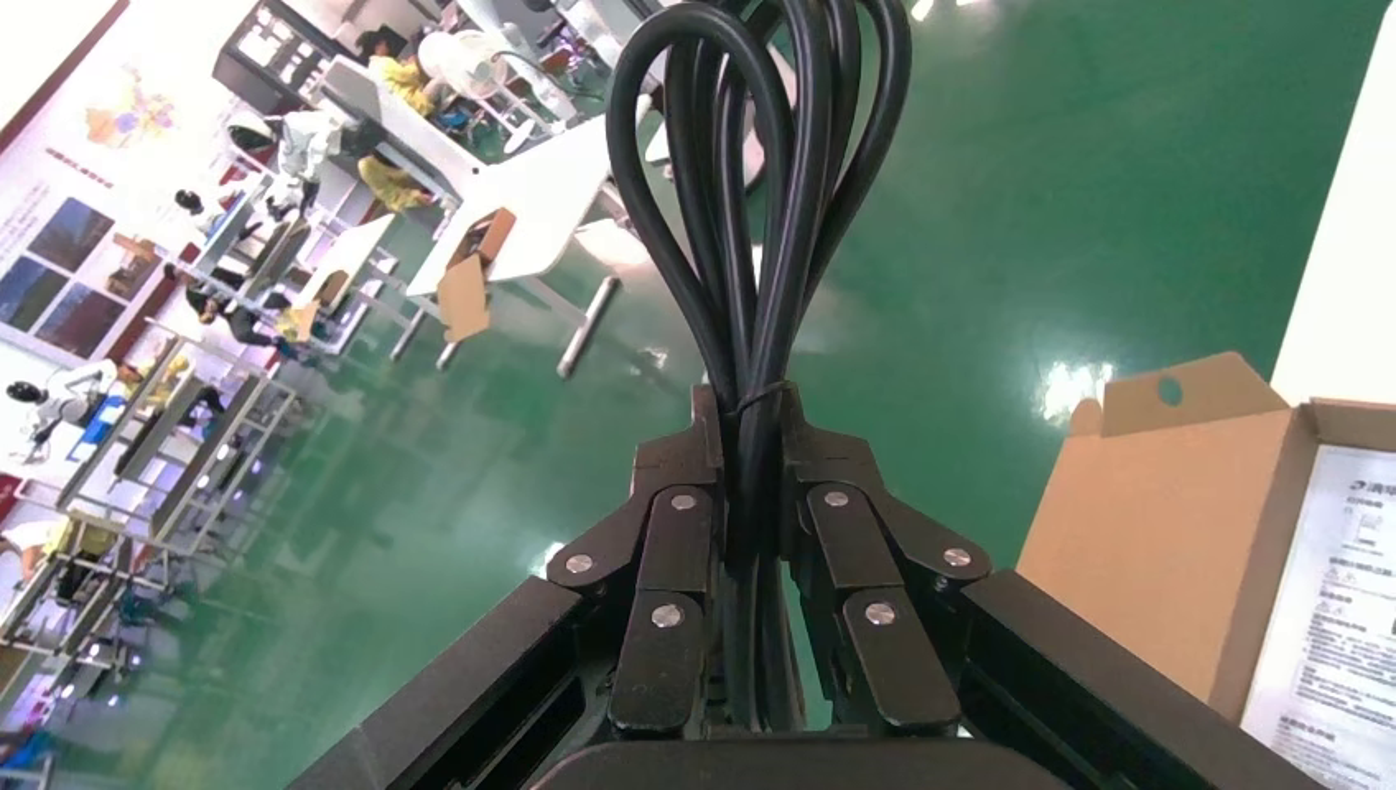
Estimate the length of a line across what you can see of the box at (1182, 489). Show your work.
True size: about 17.9 cm
Edges: (1072, 426), (1287, 550)
Apparent size = sqrt((1287 - 1072)^2 + (550 - 426)^2) = 248 px
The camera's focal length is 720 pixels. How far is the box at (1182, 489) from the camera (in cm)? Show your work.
Distance from the camera = focal length * true size / apparent size = 720 * 17.9 / 248 = 52.0 cm
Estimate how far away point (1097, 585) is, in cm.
53.8
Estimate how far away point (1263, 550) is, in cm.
46.4
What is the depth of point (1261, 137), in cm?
63.4
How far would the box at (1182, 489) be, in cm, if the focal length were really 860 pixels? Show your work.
Distance from the camera = focal length * true size / apparent size = 860 * 17.9 / 248 = 62.1 cm
